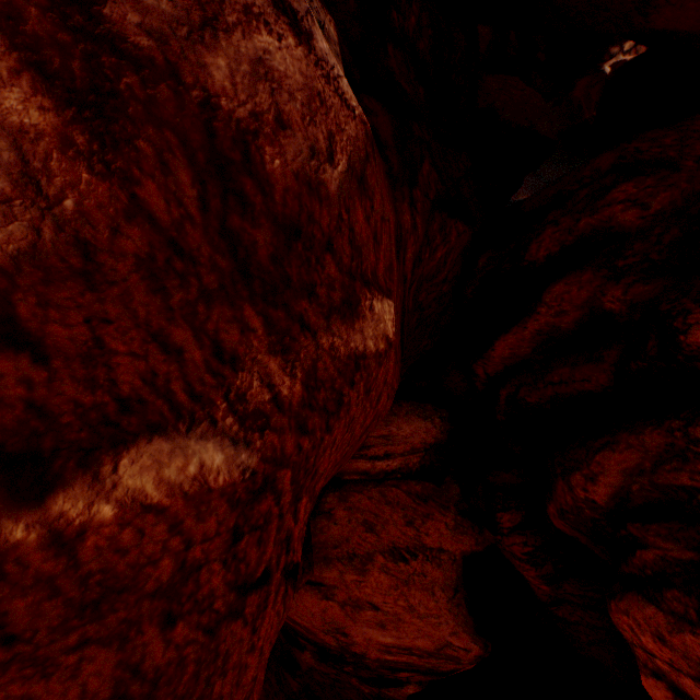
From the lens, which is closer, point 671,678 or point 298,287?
point 298,287

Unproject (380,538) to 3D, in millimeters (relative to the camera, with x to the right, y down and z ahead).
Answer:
(678, 4254, 7891)

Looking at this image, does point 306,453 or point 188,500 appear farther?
point 306,453

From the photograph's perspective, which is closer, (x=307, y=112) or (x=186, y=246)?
(x=186, y=246)

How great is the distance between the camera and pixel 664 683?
4.05 metres

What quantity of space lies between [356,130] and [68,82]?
2131 mm

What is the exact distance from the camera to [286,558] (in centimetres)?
303

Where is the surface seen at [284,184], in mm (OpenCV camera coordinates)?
(-430, -1095, 2312)

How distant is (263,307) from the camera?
2281mm

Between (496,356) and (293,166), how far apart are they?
5828 millimetres

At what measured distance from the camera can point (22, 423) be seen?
129 cm

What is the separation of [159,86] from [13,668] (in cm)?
255

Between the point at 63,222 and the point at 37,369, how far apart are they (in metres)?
0.58

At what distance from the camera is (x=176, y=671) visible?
1985 millimetres

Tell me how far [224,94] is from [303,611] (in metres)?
9.19

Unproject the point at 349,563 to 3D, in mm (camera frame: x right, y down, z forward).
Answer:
(-12, 4701, 7695)

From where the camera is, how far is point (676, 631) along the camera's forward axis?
145 inches

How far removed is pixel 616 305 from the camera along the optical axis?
4961 mm

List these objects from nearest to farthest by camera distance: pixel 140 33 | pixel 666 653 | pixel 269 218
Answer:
pixel 140 33, pixel 269 218, pixel 666 653

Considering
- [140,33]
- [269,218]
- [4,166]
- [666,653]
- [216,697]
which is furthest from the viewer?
[666,653]

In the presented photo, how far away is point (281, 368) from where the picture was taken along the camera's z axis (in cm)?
238

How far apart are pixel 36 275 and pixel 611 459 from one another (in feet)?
19.0

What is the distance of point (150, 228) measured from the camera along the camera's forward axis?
5.46 ft
